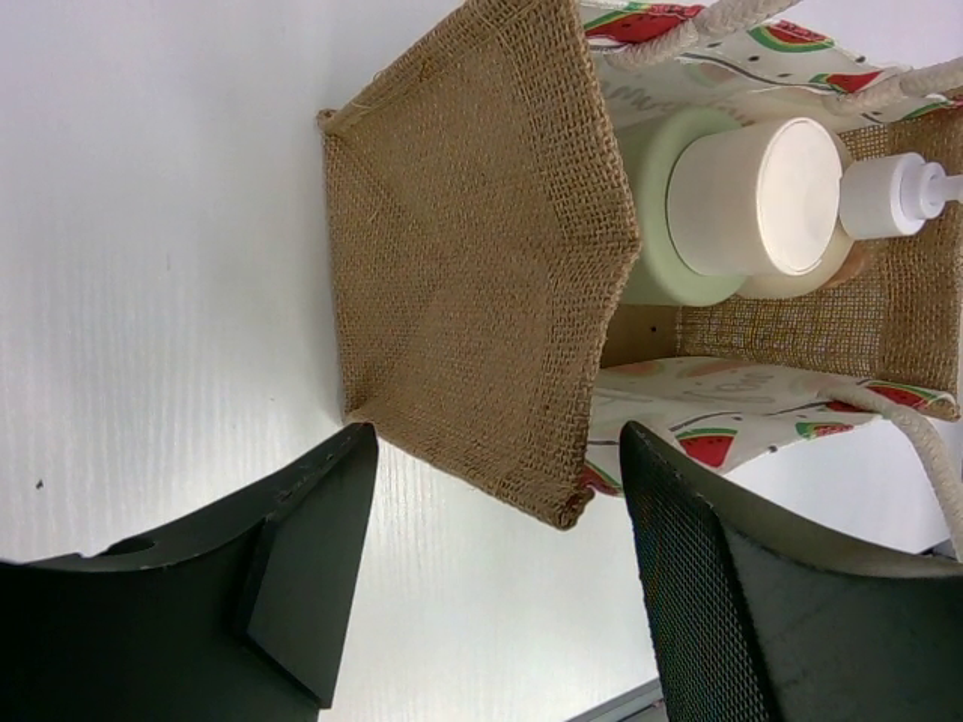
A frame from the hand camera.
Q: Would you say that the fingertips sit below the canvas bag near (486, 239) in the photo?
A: yes
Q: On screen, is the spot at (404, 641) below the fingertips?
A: yes
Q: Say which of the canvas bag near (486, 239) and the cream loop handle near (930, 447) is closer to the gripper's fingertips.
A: the canvas bag
